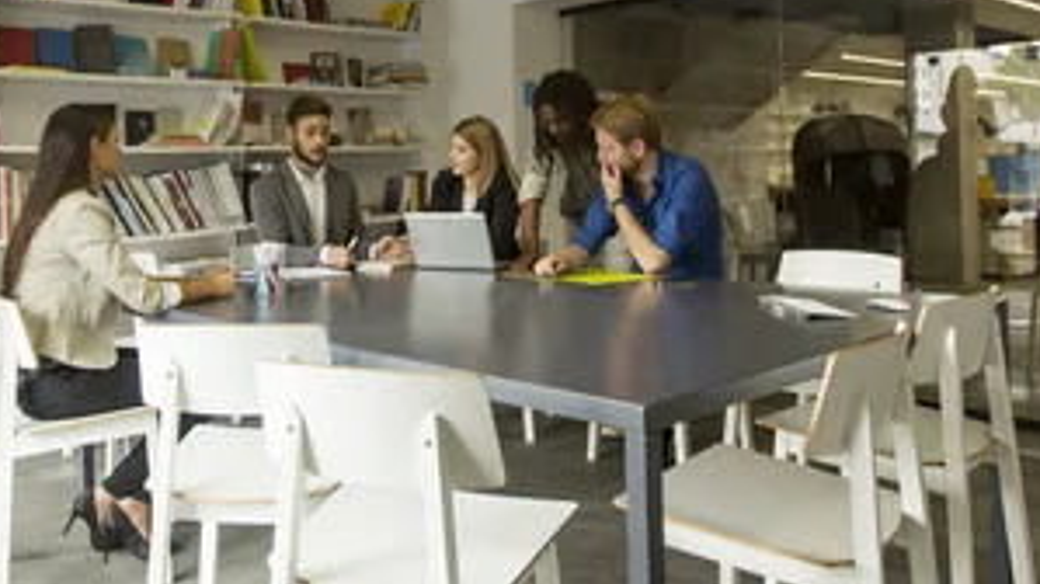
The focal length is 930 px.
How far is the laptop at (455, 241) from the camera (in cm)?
314.4
